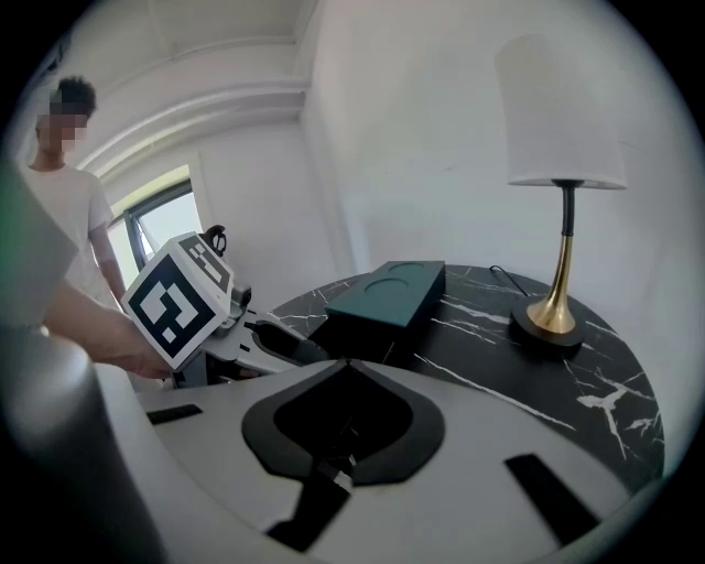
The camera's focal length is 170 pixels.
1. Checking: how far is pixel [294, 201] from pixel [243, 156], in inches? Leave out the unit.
23.6
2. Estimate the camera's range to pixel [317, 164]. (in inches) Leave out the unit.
44.2
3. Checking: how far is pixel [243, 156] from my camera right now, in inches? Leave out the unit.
41.5
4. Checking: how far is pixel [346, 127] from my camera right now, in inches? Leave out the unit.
26.5
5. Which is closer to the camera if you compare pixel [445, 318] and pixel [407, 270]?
pixel [445, 318]
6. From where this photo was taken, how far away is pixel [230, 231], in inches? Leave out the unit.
46.3
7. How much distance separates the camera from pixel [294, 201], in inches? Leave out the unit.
51.8
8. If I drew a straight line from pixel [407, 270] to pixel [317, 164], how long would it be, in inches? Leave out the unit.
48.8
